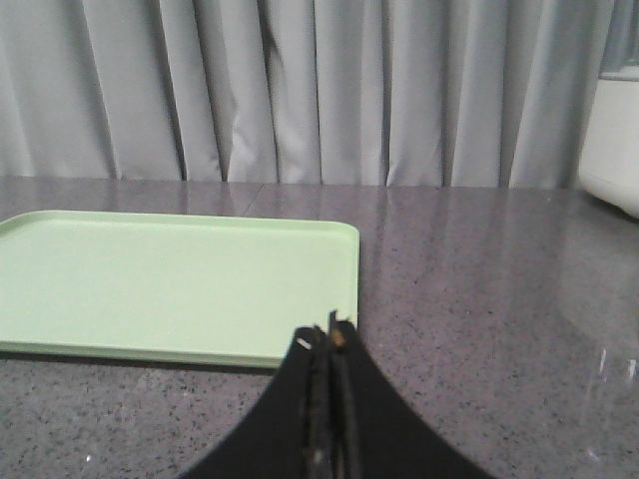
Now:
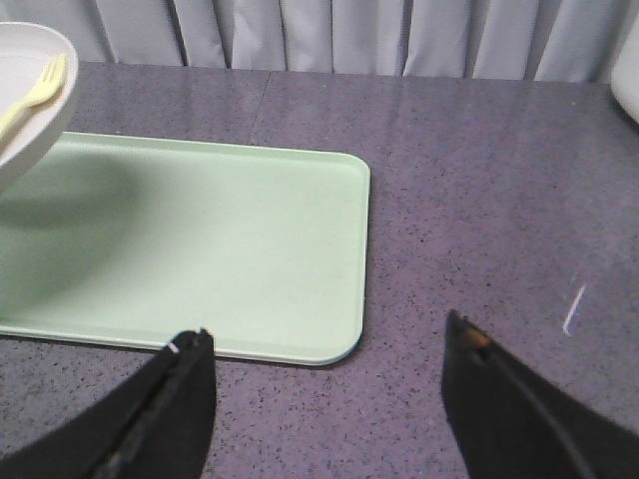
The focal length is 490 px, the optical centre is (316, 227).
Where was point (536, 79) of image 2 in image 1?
[511, 186]
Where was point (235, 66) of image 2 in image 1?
[230, 179]
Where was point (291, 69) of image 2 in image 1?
[282, 181]
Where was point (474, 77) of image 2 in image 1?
[453, 185]
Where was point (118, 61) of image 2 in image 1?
[121, 177]
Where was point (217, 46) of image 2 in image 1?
[214, 162]
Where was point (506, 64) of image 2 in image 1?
[480, 174]
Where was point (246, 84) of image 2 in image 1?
[239, 192]
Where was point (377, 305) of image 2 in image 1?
[373, 328]
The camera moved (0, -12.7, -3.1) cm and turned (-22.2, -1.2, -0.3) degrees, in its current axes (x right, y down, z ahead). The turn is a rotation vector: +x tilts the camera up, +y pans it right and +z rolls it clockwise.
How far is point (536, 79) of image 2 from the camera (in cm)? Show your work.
Match in image 1: (511, 186)
Lens distortion: small
Without the rotation = (511, 186) rotated by (22.2, 1.2, 0.3) degrees = (548, -23)
Shift in y = -23 - 79 = -102 px
Pixels from centre = -23 - 227 = -250 px
Depth = (focal length · move down - pixels from centre · move ahead) / shift = (490 · (-12.7) - (-250) · (-3.1)) / (-102) = (-6223 - 775) / (-102) = -6998 / (-102) = 68.6 cm
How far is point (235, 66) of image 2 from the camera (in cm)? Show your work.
Match in image 1: (230, 179)
Lens distortion: small
Without the rotation = (230, 179) rotated by (22.2, 1.2, 0.3) degrees = (231, -31)
Shift in y = -31 - 66 = -97 px
Pixels from centre = -31 - 227 = -258 px
Depth = (focal length · move down - pixels from centre · move ahead) / shift = (490 · (-12.7) - (-258) · (-3.1)) / (-97) = (-6223 - 799.8) / (-97) = -7022.8 / (-97) = 72.4 cm
